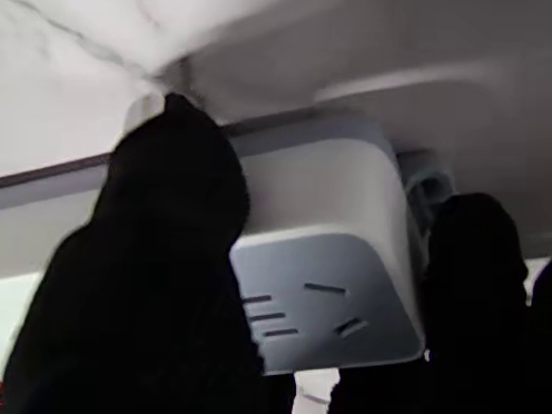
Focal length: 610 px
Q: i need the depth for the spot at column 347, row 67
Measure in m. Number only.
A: 0.104
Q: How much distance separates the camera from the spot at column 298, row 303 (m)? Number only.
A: 0.116
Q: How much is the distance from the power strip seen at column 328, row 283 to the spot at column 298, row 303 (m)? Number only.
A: 0.009
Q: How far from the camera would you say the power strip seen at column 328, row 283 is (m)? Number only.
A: 0.110
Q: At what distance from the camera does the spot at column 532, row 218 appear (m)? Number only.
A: 0.128
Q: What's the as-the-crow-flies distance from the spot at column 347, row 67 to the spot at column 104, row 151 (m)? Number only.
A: 0.056
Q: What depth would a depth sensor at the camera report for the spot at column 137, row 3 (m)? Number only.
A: 0.099
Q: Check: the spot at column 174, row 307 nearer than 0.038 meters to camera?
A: no
